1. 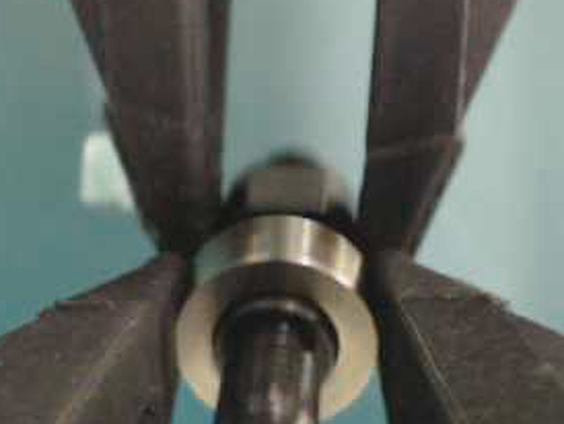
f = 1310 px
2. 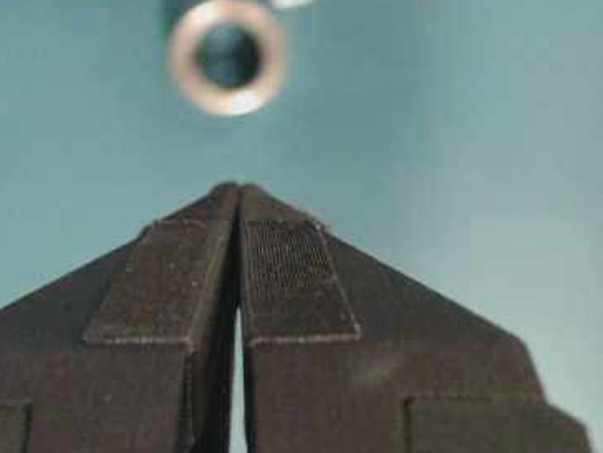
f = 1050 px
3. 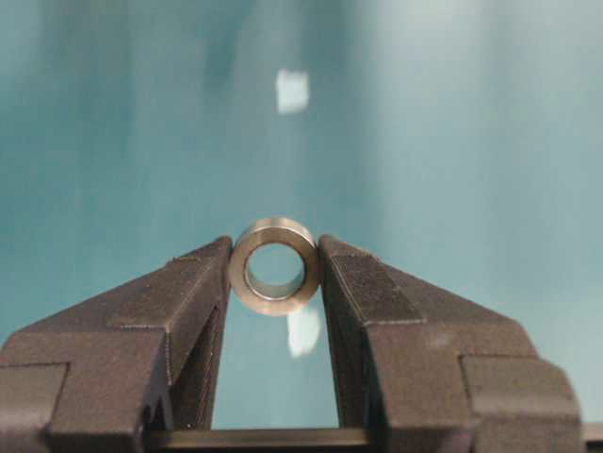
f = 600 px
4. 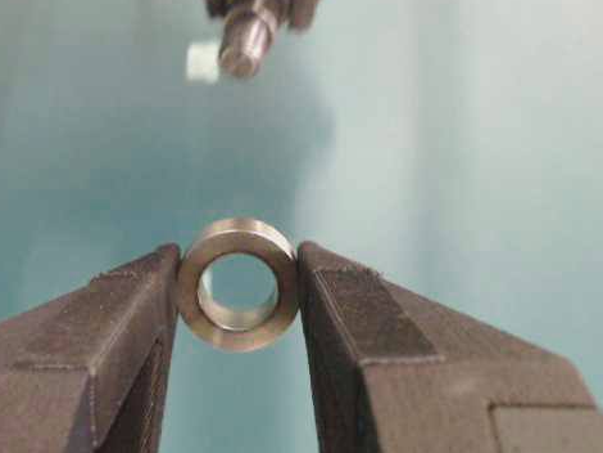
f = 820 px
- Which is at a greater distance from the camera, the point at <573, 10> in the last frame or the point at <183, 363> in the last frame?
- the point at <573, 10> in the last frame
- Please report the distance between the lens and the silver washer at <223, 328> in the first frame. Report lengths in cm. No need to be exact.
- roughly 16 cm
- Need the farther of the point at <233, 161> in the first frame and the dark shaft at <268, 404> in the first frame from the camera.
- the point at <233, 161> in the first frame
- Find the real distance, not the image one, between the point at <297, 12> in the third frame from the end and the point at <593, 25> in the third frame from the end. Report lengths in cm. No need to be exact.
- roughly 6 cm
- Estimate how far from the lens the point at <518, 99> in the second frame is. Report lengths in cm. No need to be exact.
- roughly 23 cm
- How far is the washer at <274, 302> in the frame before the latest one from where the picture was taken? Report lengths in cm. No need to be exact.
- roughly 16 cm
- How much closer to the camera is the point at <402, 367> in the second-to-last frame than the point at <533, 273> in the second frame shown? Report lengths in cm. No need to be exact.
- 17 cm
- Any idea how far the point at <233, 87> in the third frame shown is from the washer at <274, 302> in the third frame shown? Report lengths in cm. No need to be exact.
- roughly 10 cm
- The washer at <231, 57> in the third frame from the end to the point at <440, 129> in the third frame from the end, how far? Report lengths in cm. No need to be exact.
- roughly 5 cm
